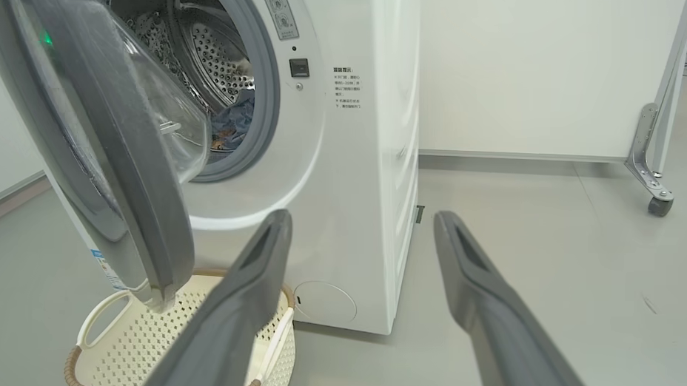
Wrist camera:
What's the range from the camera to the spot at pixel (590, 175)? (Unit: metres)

1.027

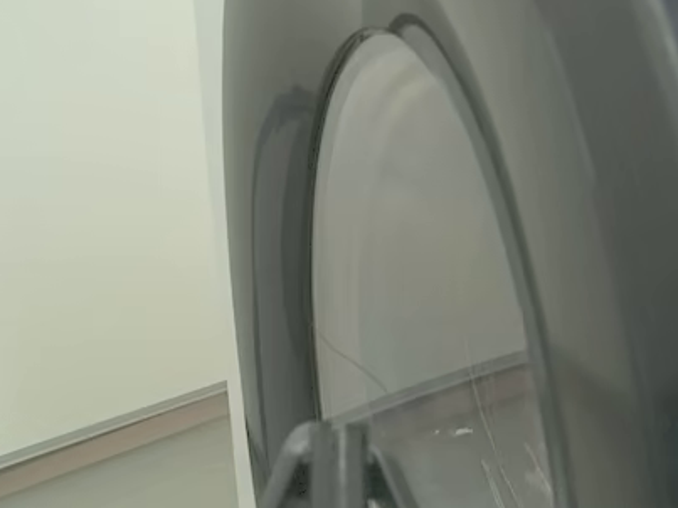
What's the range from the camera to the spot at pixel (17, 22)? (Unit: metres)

1.039

